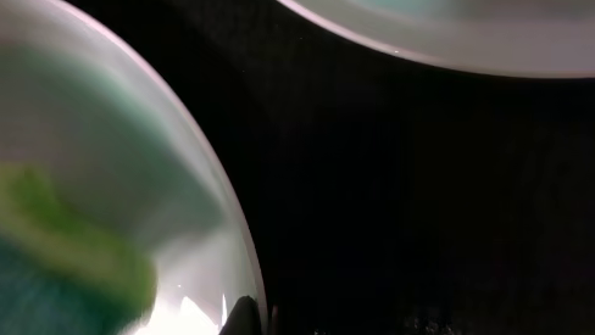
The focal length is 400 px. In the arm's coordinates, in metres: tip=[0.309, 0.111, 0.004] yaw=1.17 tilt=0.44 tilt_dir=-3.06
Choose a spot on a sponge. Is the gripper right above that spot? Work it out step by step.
Sponge: at (4, 295)
Where the gripper would land: (260, 316)
Gap right in the picture ≈ -0.079 m
Gap up in the picture ≈ -0.001 m
Picture right, in the arm's axes = (cos(yaw), sin(yaw)) = (cos(1.17), sin(1.17)) = (0.390, 0.921)
Picture up, in the arm's axes = (-sin(yaw), cos(yaw)) = (-0.921, 0.390)
Move = gap right × picture right + gap up × picture up = -0.079 × (0.390, 0.921) + (-0.001) × (-0.921, 0.390) = (-0.030, -0.073) m
New position = tip + move = (0.309, 0.111) + (-0.030, -0.073) = (0.279, 0.038) m
Distance to move = √((-0.030)² + (-0.073)²) = 0.079 m
Lined up (within 0.02 m)? 0.079 ≥ 0.02, so no
